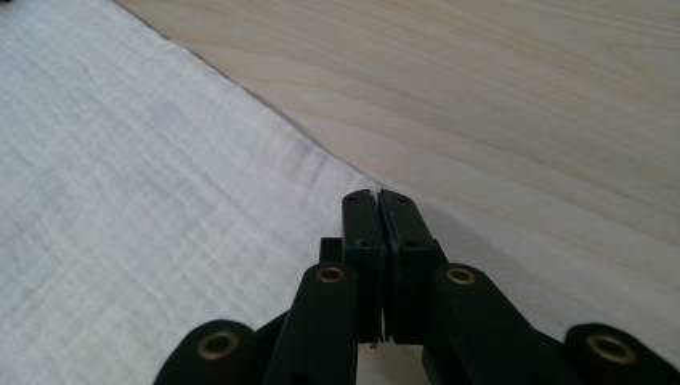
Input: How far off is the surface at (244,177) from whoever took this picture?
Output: 13.7cm
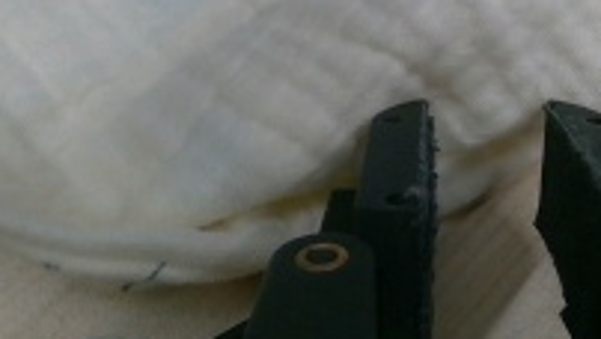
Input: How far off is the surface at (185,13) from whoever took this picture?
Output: 10.8cm
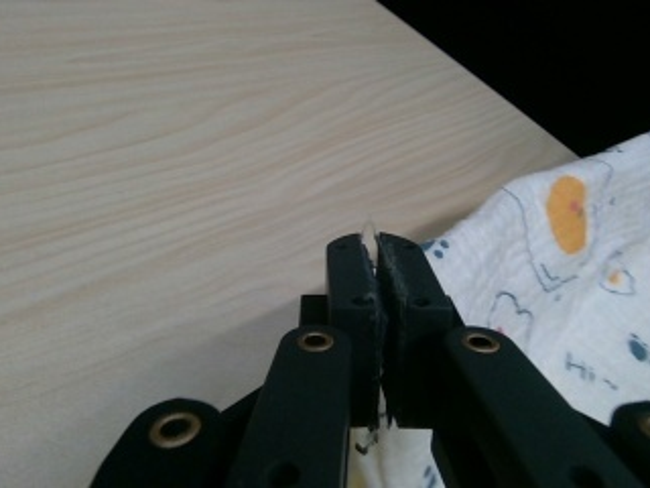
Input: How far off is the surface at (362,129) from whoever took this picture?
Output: 28.0cm
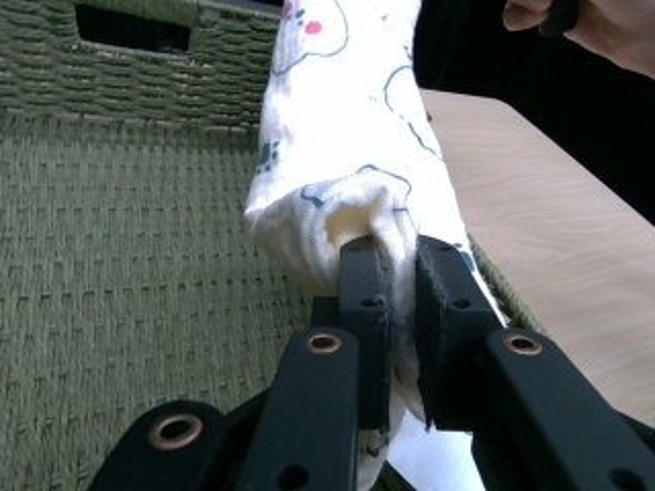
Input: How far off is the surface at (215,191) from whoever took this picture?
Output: 37.0cm
